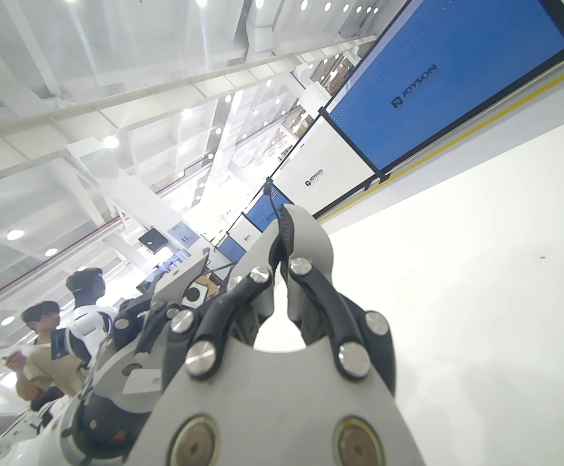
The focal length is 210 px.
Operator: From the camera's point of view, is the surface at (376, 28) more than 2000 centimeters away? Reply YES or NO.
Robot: NO.
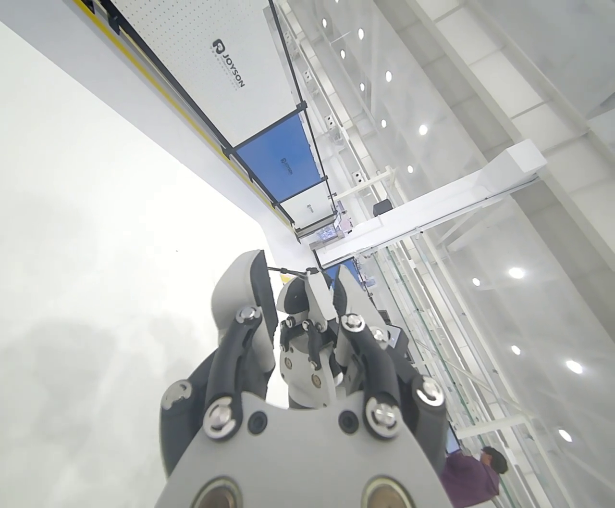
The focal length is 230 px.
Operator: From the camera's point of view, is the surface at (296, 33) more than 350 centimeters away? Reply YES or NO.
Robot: YES.
